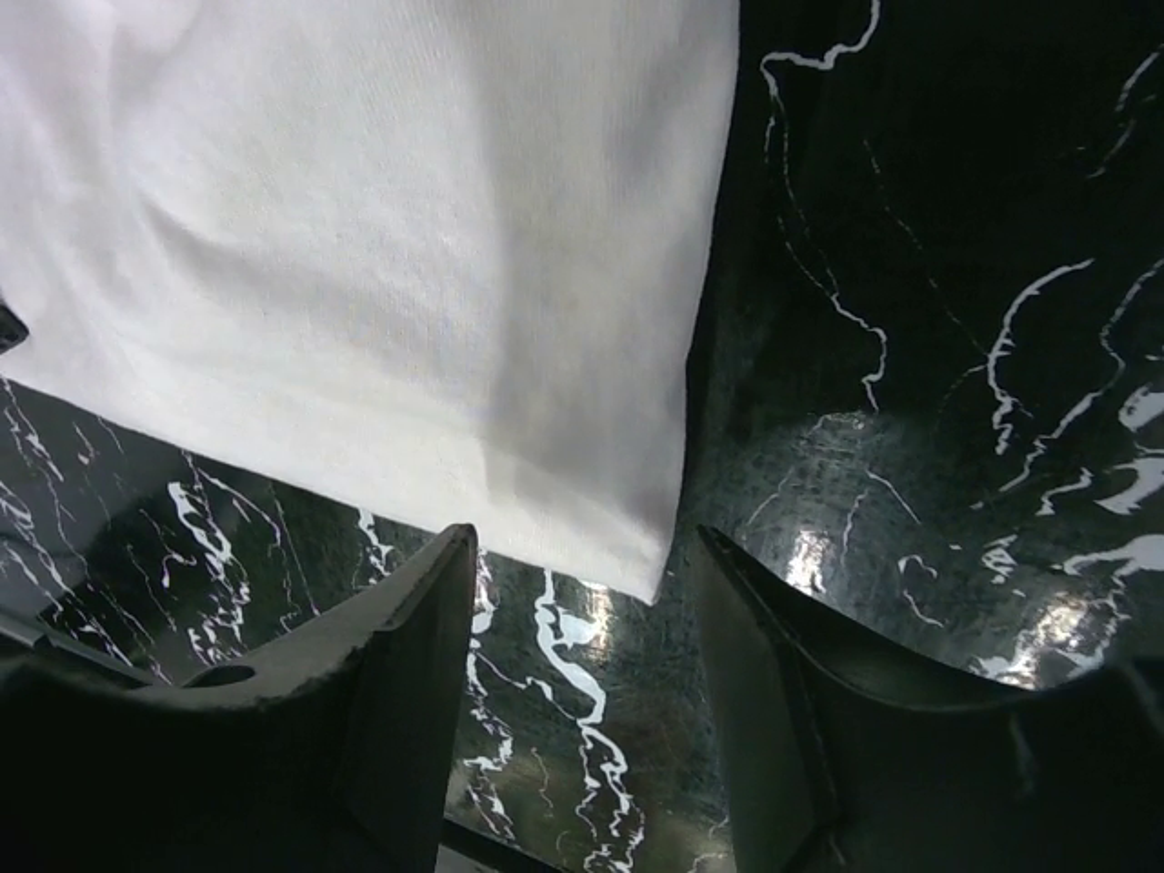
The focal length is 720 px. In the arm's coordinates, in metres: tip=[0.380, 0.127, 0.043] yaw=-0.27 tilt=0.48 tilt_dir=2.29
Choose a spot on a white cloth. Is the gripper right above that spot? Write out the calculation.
White cloth: at (370, 253)
Spot straight below the gripper: (616, 481)
Error right in the picture ≈ -0.060 m
Error up in the picture ≈ 0.046 m
Picture right, in the arm's axes = (cos(yaw), sin(yaw)) = (cos(-0.27), sin(-0.27)) = (0.964, -0.267)
Picture up, in the arm's axes = (-sin(yaw), cos(yaw)) = (0.267, 0.964)
Move = error right × picture right + error up × picture up = -0.060 × (0.964, -0.267) + 0.046 × (0.267, 0.964) = (-0.046, 0.060) m
Goal = tip + move = (0.380, 0.127) + (-0.046, 0.060) = (0.334, 0.187) m
Length of the move = √((-0.046)² + 0.060²) = 0.076 m
Lined up (within 0.02 m)? 0.076 ≥ 0.02, so no
